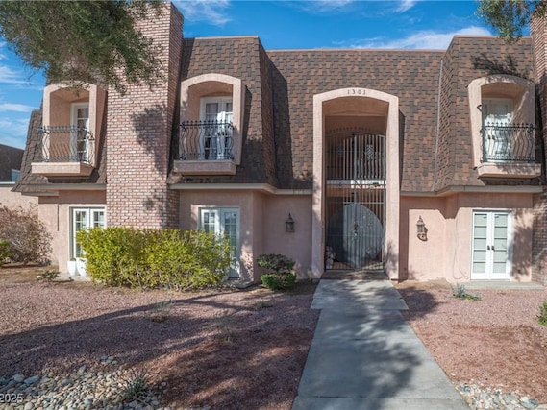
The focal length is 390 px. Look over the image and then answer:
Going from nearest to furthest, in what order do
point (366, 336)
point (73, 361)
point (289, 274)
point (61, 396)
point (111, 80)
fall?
point (61, 396) < point (73, 361) < point (366, 336) < point (111, 80) < point (289, 274)

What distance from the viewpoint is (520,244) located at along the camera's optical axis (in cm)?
1119

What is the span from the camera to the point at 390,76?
41.3 feet

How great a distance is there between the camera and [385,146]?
504 inches

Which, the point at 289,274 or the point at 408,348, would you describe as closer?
the point at 408,348

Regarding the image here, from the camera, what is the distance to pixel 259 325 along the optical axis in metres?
7.16

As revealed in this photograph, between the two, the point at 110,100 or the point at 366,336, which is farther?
the point at 110,100

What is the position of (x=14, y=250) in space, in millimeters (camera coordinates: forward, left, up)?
(14969, 9907, -1731)

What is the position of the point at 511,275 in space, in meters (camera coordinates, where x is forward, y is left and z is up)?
(11.24, -6.93, -2.04)

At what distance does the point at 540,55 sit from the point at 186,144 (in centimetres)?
1048

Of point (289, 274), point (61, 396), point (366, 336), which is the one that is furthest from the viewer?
point (289, 274)

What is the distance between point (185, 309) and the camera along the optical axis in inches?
326

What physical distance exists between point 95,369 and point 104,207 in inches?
319

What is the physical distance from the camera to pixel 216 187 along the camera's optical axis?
1103cm

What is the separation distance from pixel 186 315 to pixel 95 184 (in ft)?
20.3

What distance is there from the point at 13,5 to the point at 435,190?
10779 millimetres

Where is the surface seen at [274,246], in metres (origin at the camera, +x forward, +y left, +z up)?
(12.38, -0.03, -1.32)

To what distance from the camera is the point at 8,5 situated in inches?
256

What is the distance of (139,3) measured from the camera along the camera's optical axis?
7.62 meters

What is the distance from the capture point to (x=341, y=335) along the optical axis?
6752 mm

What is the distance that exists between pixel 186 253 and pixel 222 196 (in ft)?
7.00

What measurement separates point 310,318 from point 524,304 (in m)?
4.89

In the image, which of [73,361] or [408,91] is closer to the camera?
[73,361]
